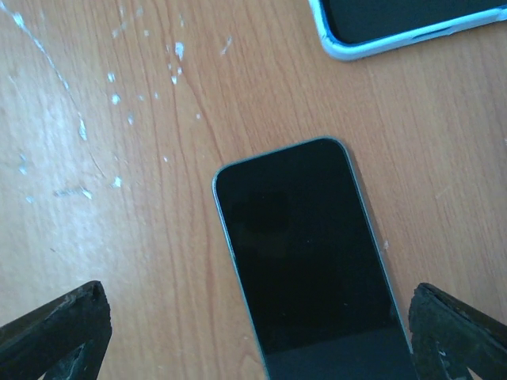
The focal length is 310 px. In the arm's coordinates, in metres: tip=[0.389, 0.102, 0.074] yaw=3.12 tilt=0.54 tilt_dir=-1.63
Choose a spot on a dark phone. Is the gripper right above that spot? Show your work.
Dark phone: pixel (358, 21)
Where the gripper would land: (255, 260)
Offset right in the image: about 0.052 m
Offset up in the image: about 0.119 m
Image right, in the arm's axes = (cos(yaw), sin(yaw)) = (cos(3.12), sin(3.12)) = (-1.000, 0.022)
Image up, in the arm's axes = (-sin(yaw), cos(yaw)) = (-0.022, -1.000)
Move = offset right * image right + offset up * image up = 0.052 * (-1.000, 0.022) + 0.119 * (-0.022, -1.000) = (-0.055, -0.118) m
Target = tip + move = (0.389, 0.102) + (-0.055, -0.118) = (0.334, -0.016) m
Distance to move = sqrt((-0.055)^2 + (-0.118)^2) = 0.130 m
Lined up (within 0.02 m)? 0.130 >= 0.02, so no
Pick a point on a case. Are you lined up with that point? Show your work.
Case: pixel (341, 51)
Where the gripper would land: (255, 260)
Offset right in the image: about 0.044 m
Offset up in the image: about 0.104 m
Image right, in the arm's axes = (cos(yaw), sin(yaw)) = (cos(3.12), sin(3.12)) = (-1.000, 0.022)
Image up, in the arm's axes = (-sin(yaw), cos(yaw)) = (-0.022, -1.000)
Move = offset right * image right + offset up * image up = 0.044 * (-1.000, 0.022) + 0.104 * (-0.022, -1.000) = (-0.046, -0.103) m
Target = tip + move = (0.389, 0.102) + (-0.046, -0.103) = (0.343, -0.001) m
Distance to move = sqrt((-0.046)^2 + (-0.103)^2) = 0.113 m
Lined up (within 0.02 m)? 0.113 >= 0.02, so no
